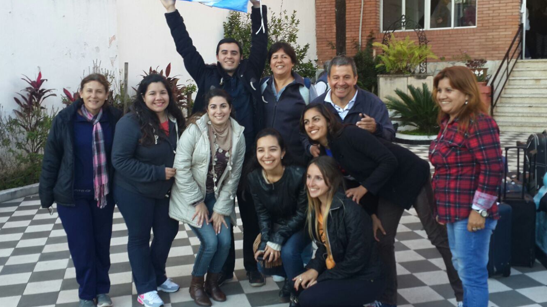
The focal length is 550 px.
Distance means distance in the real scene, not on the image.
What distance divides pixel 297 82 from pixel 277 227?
1084 millimetres

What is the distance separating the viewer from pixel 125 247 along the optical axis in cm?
552

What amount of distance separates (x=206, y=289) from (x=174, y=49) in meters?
7.93

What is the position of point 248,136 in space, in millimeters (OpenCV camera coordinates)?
(-191, -134, 4204)

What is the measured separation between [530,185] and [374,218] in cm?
238

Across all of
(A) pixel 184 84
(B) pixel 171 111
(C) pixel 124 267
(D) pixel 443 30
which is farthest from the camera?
(D) pixel 443 30

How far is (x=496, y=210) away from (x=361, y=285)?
902 mm

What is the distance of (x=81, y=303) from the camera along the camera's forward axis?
13.1ft

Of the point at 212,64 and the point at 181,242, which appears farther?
the point at 181,242

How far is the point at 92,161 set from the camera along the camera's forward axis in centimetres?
380

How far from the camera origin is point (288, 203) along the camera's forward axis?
147 inches

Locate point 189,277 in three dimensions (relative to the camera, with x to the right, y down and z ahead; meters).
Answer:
(-0.71, 1.05, 4.65)

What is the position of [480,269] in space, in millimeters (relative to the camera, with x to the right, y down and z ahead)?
(1201, 671, 3173)

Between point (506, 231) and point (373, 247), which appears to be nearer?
point (373, 247)

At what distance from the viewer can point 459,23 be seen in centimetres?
1517

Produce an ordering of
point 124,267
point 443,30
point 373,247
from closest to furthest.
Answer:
1. point 373,247
2. point 124,267
3. point 443,30

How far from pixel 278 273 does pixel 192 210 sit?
2.55 ft

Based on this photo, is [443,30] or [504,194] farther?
[443,30]

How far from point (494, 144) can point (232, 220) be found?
1.98 metres

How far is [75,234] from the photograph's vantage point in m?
3.82

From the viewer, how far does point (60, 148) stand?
12.1 feet

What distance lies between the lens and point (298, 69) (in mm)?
13728

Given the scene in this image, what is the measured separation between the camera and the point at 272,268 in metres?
3.89
